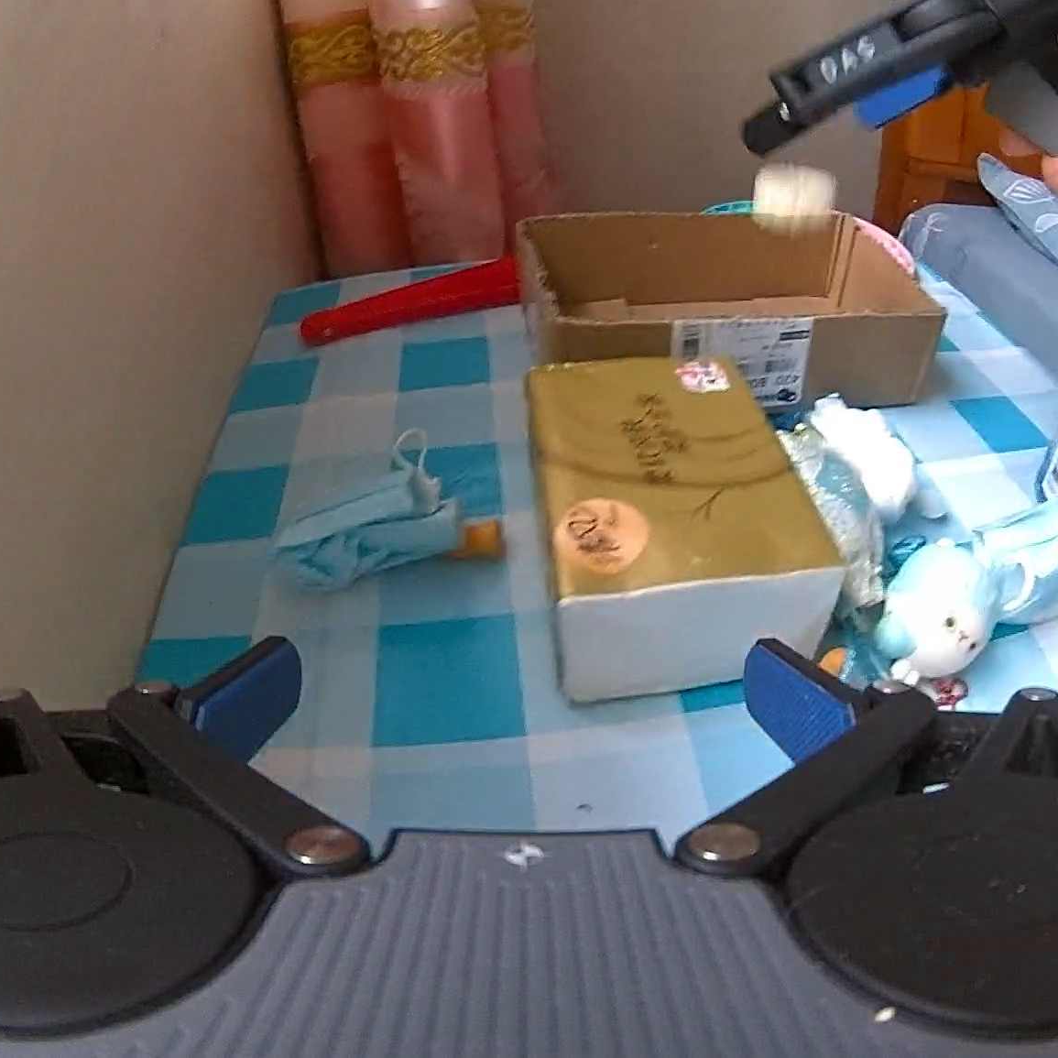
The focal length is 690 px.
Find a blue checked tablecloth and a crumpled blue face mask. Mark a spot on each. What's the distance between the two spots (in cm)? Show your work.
Blue checked tablecloth: at (438, 691), depth ≈ 24.8 cm
Crumpled blue face mask: at (371, 531), depth ≈ 26.8 cm
Difference across the image ≈ 6.5 cm
Depth difference = 26.8 - 24.8 = 2.0 cm
Total distance = √(difference across the image² + depth difference²) = √(6.5² + 2.0²) = 6.8 cm
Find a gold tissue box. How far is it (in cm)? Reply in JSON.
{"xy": [667, 498], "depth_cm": 22.7}
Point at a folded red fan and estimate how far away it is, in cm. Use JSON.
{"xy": [412, 298], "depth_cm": 46.6}
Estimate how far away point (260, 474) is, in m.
0.35
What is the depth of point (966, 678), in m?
0.22
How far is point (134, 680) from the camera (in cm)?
25.5
